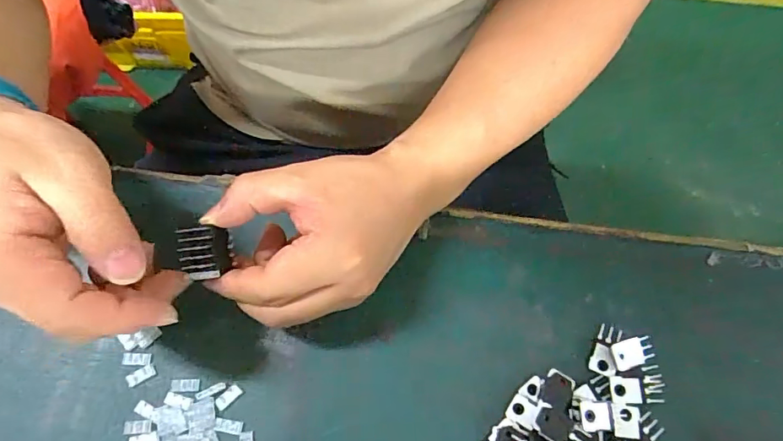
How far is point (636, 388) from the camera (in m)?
0.27
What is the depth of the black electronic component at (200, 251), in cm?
24.9
